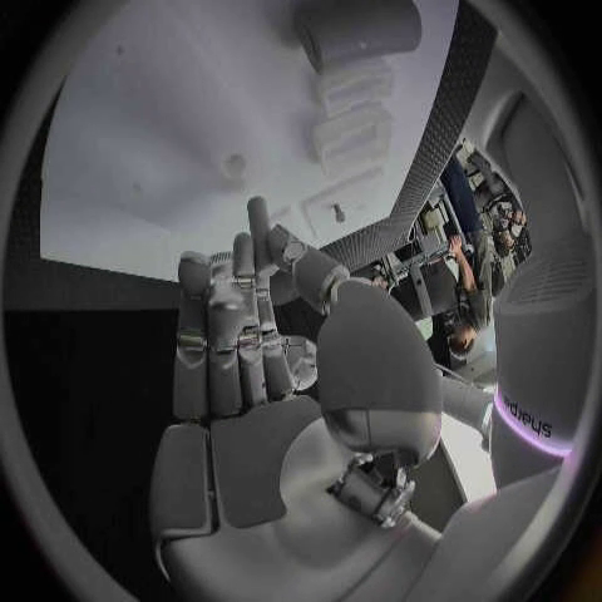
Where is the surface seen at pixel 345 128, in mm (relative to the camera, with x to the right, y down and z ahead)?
(40, -113, 108)

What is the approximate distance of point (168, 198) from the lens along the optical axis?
0.337 ft

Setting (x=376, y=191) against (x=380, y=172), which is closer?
(x=380, y=172)

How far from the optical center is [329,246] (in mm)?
363

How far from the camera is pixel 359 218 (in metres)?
0.278

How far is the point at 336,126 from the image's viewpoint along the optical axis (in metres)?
0.106

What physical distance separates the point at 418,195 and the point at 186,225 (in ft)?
1.281

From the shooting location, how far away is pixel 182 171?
9.0 cm

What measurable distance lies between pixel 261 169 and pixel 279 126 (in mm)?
38

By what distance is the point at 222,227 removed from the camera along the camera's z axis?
0.178 metres

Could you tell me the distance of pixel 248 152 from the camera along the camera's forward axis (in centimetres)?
10.7

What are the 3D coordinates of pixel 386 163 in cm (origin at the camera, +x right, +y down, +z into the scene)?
(11.0, -13.3, 16.2)

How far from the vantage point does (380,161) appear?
0.514ft

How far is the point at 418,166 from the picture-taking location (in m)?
0.181

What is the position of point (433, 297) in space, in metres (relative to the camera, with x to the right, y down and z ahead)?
(1.006, -0.011, 0.995)

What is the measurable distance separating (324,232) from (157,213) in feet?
0.803

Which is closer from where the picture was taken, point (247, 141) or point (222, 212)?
point (247, 141)

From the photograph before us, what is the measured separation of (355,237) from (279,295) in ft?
1.166

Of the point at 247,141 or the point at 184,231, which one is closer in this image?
the point at 247,141

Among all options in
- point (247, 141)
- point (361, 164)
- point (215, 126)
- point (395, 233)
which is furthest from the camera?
point (395, 233)

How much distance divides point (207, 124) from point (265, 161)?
0.057m

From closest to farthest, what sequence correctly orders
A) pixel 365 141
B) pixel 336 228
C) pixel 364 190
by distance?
pixel 365 141 < pixel 364 190 < pixel 336 228

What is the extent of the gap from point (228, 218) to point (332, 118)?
0.131m
